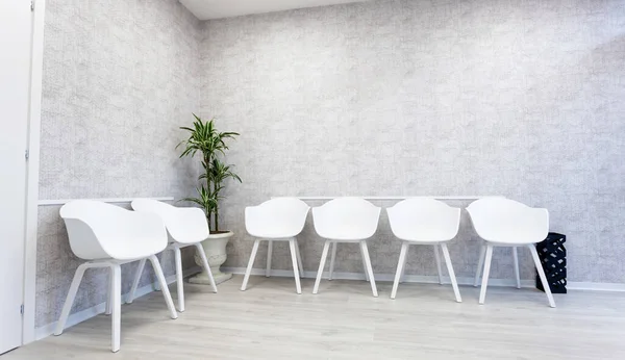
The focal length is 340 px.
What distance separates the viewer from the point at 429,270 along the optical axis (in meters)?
3.30

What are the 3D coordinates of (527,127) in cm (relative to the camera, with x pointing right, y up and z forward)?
(201, 49, 321)

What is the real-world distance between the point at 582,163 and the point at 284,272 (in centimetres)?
298

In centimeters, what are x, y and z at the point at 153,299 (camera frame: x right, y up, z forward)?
(-129, -97, 279)

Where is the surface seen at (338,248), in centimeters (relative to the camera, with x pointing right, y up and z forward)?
(26, -69, 351)

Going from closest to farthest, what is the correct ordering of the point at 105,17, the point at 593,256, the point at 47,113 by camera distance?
the point at 47,113
the point at 105,17
the point at 593,256

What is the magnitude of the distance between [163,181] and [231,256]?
1104 mm

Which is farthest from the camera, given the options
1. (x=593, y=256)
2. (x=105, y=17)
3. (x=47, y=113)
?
(x=593, y=256)

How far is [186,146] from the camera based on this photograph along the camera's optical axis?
3625 mm

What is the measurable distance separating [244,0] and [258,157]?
1631 millimetres

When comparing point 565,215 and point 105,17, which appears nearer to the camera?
point 105,17

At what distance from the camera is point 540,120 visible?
10.5 ft

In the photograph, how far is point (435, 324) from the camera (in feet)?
7.20

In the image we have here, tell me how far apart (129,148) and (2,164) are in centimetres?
100

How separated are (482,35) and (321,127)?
1.79m

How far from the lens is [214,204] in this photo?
134 inches

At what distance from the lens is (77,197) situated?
2.31 m

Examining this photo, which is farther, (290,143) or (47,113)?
(290,143)

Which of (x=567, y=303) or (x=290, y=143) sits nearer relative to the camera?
(x=567, y=303)

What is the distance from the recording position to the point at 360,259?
11.3ft

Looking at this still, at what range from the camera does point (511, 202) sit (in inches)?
119

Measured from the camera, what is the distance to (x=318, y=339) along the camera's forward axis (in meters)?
1.96

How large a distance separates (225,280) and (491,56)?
3.37m
